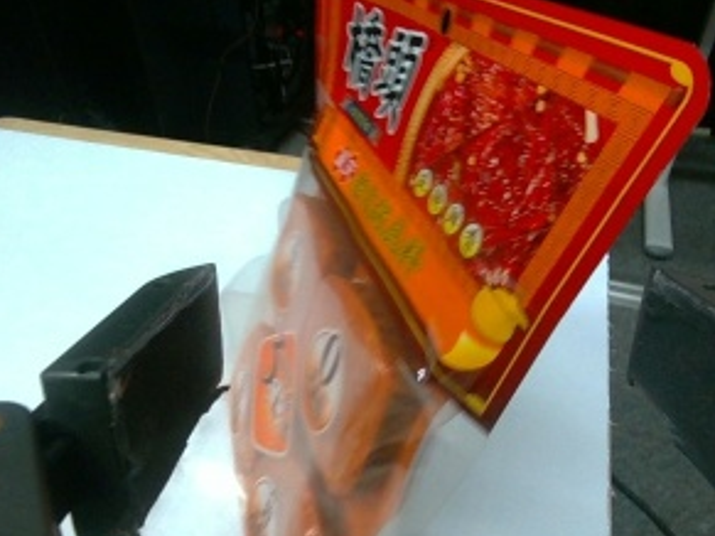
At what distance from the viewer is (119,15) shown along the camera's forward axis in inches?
60.04

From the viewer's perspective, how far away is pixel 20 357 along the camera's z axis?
363mm

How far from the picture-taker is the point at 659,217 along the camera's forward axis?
153.8cm

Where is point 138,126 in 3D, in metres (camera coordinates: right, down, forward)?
(-0.699, -0.453, 1.730)

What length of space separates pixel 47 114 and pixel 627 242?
1704 mm

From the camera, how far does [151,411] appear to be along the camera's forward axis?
0.07 metres

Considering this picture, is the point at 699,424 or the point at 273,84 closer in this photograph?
the point at 699,424

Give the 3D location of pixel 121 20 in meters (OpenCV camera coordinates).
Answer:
(-0.669, -0.702, 1.534)

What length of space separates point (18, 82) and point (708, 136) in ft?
7.70

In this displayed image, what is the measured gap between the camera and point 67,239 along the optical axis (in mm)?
474

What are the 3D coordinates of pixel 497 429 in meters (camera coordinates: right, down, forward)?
(0.082, 0.094, 0.310)

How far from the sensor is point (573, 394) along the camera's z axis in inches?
12.82

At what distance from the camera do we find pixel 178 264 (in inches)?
17.31

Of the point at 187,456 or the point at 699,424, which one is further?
the point at 187,456

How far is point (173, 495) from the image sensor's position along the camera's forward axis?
11.02 inches

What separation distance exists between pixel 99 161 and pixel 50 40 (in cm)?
118.9

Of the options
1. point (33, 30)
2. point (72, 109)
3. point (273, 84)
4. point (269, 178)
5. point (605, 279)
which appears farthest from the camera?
point (273, 84)

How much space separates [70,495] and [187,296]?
0.03 m

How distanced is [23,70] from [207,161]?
121.8 centimetres

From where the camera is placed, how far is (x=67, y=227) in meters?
0.49

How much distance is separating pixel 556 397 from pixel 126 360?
30.6 centimetres

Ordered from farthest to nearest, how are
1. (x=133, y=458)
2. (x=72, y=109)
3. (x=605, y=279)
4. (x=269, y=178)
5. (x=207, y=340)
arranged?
(x=72, y=109)
(x=269, y=178)
(x=605, y=279)
(x=207, y=340)
(x=133, y=458)
